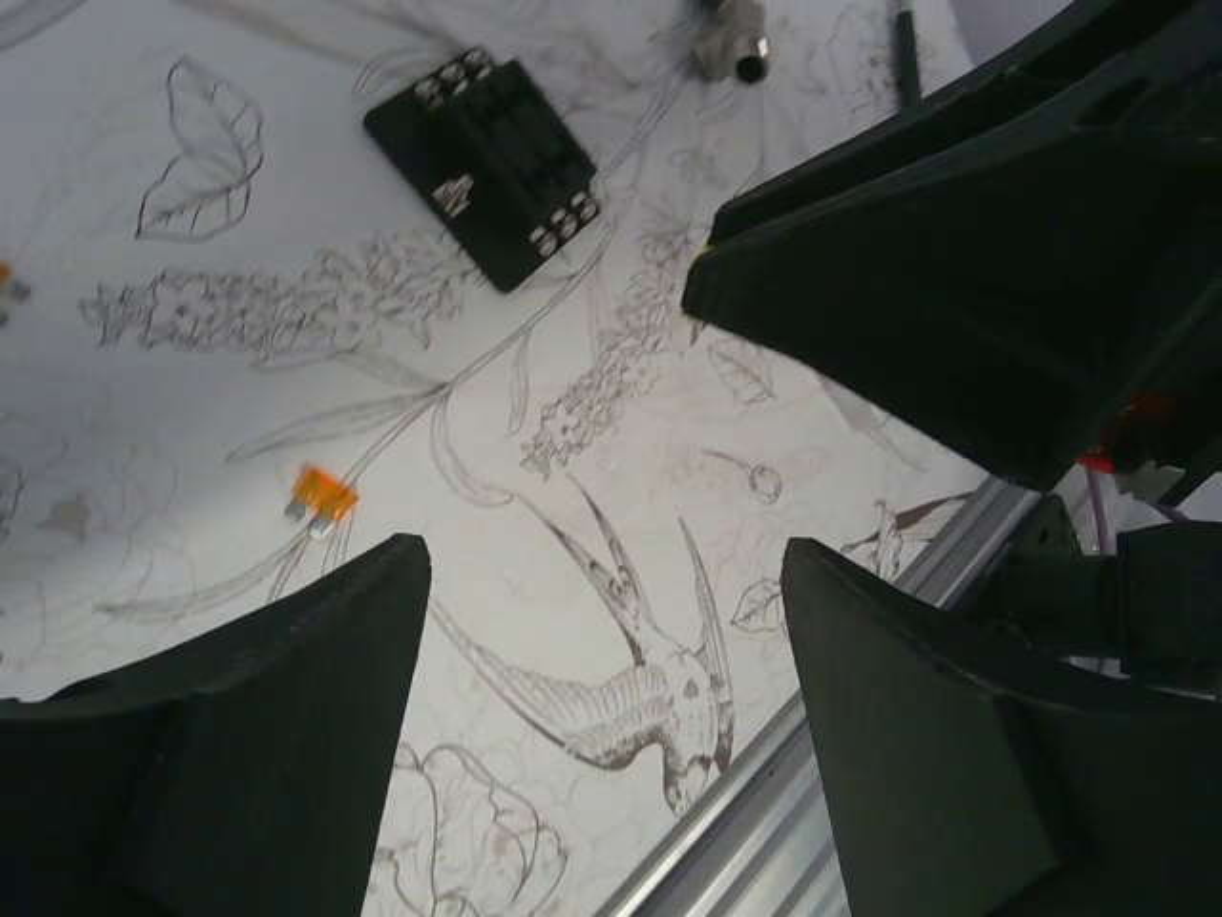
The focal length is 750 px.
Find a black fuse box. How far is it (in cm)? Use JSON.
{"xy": [472, 134], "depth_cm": 28.8}
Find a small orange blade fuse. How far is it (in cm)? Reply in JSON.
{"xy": [319, 495], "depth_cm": 25.8}
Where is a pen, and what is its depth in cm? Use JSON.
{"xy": [905, 27], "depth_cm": 50.9}
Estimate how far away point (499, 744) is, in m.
0.284
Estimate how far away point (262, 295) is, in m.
0.256
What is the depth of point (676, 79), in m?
0.388
